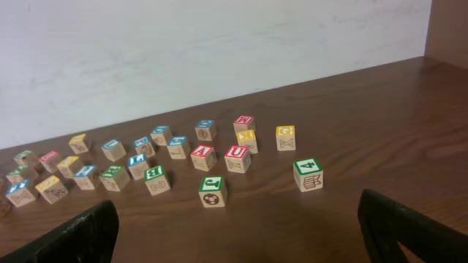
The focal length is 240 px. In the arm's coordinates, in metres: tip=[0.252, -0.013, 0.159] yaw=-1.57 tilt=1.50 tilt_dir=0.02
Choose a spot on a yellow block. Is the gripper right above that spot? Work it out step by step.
Yellow block: at (246, 135)
Where the gripper would land: below the image
Offset right in the image ≈ -0.003 m
Offset up in the image ≈ 0.282 m
Image right, in the arm's axes = (cos(yaw), sin(yaw)) = (cos(-1.57), sin(-1.57)) = (0.001, -1.000)
Image up, in the arm's axes = (-sin(yaw), cos(yaw)) = (1.000, 0.001)
Move = offset right * image right + offset up * image up = -0.003 * (0.001, -1.000) + 0.282 * (1.000, 0.001) = (0.282, 0.003) m
Goal = tip + move = (0.252, -0.013) + (0.282, 0.003) = (0.534, -0.010) m
Length of the move = sqrt(0.282^2 + 0.003^2) = 0.282 m
Lined up (within 0.02 m)? 0.282 >= 0.02, so no
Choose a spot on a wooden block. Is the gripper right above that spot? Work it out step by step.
Wooden block: at (53, 190)
Where the gripper would land: below the image
Offset right in the image ≈ -0.330 m
Offset up in the image ≈ 0.224 m
Image right, in the arm's axes = (cos(yaw), sin(yaw)) = (cos(-1.57), sin(-1.57)) = (0.001, -1.000)
Image up, in the arm's axes = (-sin(yaw), cos(yaw)) = (1.000, 0.001)
Move = offset right * image right + offset up * image up = -0.330 * (0.001, -1.000) + 0.224 * (1.000, 0.001) = (0.224, 0.330) m
Goal = tip + move = (0.252, -0.013) + (0.224, 0.330) = (0.476, 0.317) m
Length of the move = sqrt(0.224^2 + 0.330^2) = 0.399 m
Lined up (within 0.02 m)? 0.399 >= 0.02, so no
